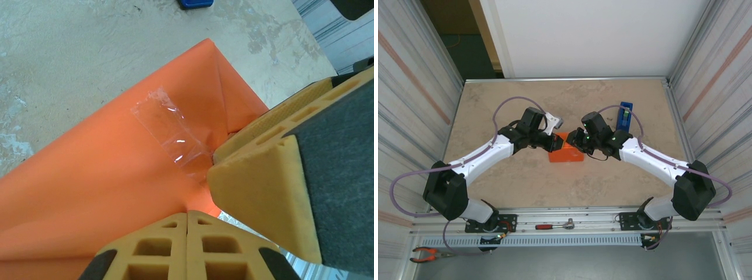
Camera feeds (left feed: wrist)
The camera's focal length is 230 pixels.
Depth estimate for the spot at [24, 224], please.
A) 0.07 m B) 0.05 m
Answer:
A
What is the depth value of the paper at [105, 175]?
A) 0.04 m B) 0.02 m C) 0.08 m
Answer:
C
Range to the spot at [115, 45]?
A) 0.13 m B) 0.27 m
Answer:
B
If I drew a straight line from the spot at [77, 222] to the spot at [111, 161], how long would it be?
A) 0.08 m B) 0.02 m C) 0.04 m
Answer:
B
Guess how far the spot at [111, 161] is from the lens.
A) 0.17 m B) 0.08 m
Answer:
B
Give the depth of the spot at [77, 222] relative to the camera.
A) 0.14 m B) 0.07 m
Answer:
B
